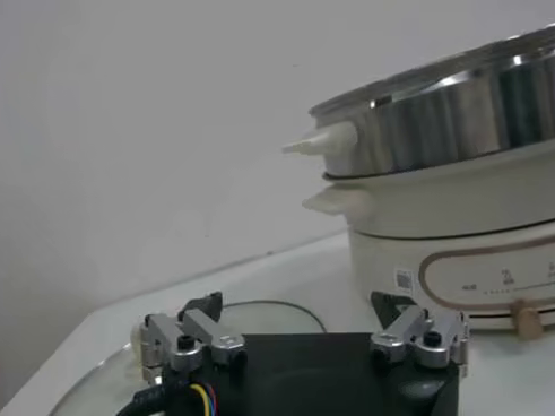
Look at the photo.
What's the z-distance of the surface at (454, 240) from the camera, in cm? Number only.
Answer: 28.5
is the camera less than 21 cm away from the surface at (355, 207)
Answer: no
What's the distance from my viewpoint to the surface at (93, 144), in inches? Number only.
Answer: 25.3
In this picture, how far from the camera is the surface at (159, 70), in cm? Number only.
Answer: 63.9
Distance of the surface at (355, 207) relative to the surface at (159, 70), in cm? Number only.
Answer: 47.1
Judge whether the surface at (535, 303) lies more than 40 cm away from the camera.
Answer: no
